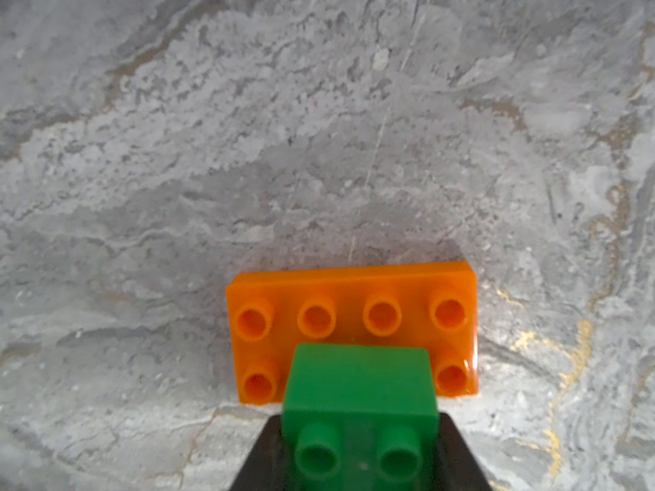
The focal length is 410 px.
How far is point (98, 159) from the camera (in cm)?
11.0
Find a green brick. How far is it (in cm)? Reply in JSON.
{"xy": [358, 402], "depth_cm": 8.1}
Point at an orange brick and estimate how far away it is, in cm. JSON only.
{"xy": [410, 306], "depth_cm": 10.0}
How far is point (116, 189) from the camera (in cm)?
11.1
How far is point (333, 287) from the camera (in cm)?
10.1
